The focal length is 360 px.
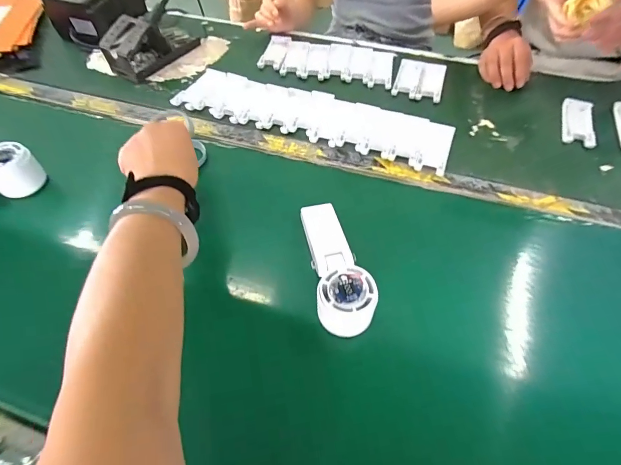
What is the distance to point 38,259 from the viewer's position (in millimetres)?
493

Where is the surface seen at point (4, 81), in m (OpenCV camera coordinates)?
(-0.529, -0.261, 0.626)

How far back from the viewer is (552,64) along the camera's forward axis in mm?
734

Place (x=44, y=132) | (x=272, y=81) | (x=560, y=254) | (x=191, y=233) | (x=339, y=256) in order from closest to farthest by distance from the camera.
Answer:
(x=191, y=233) → (x=339, y=256) → (x=560, y=254) → (x=44, y=132) → (x=272, y=81)

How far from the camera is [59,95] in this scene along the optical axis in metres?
0.598

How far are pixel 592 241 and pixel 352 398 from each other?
1.223 feet

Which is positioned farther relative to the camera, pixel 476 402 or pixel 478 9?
pixel 478 9

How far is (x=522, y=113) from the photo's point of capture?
579 mm

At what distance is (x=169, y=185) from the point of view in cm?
32.7

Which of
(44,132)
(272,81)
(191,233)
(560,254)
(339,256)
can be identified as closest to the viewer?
(191,233)

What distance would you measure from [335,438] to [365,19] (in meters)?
0.898

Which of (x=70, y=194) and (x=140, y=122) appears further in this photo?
(x=140, y=122)

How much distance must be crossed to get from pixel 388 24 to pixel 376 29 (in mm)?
32

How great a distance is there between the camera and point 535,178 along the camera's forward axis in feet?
1.642

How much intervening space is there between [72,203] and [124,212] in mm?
294

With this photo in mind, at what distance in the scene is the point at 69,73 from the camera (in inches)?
25.26

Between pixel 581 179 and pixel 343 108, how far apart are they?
0.349 metres

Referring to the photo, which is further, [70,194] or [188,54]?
[188,54]

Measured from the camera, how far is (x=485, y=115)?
1.903ft

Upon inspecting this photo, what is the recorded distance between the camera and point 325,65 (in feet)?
2.105

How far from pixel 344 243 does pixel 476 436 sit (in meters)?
0.371

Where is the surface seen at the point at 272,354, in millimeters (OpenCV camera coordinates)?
(-50, 161, 477)

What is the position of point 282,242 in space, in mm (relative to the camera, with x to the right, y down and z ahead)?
(-41, 15, 534)
